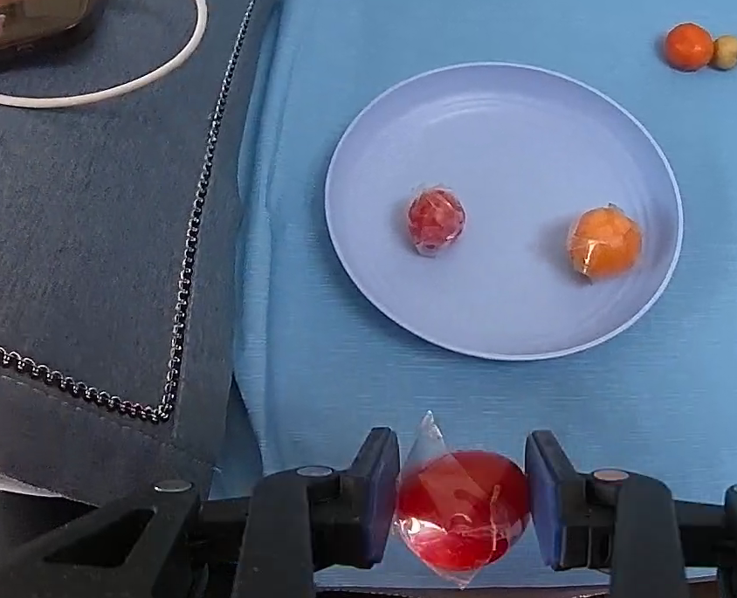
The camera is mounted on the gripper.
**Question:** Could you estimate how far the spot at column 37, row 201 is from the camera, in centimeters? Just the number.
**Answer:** 23.4

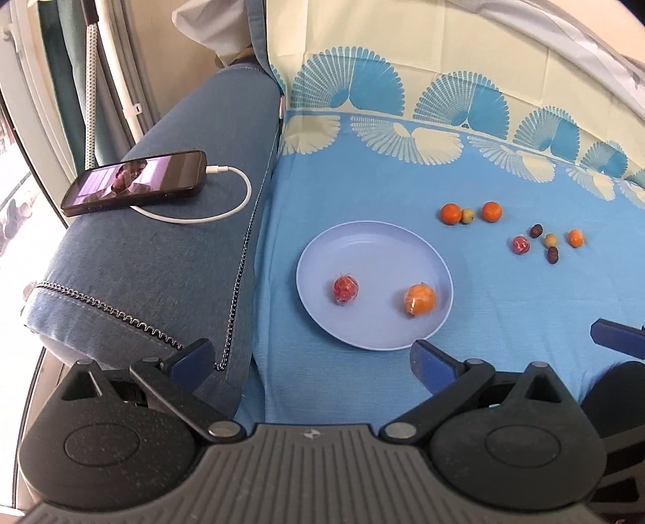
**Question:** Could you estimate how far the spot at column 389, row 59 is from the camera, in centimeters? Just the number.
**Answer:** 54.7

